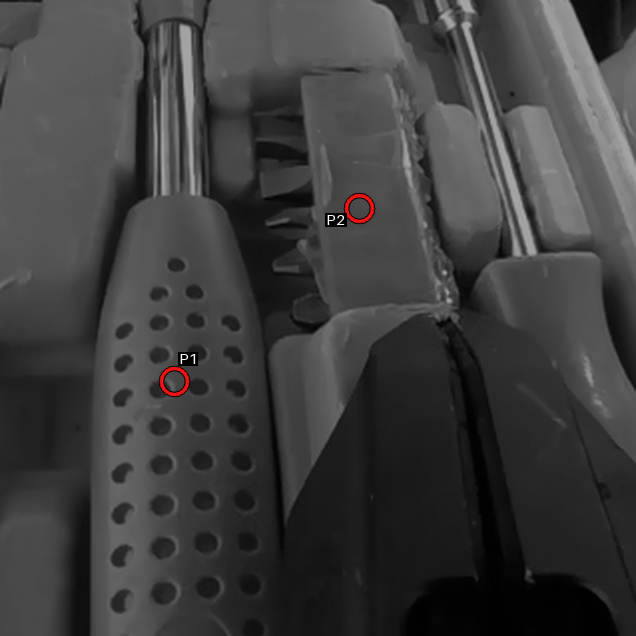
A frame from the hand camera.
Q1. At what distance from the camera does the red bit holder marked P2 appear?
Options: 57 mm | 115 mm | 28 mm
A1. 115 mm

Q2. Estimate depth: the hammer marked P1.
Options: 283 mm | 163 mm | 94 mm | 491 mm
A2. 94 mm

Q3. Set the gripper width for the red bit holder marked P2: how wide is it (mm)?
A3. 16 mm

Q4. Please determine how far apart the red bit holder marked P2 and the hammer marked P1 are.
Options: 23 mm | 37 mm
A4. 37 mm

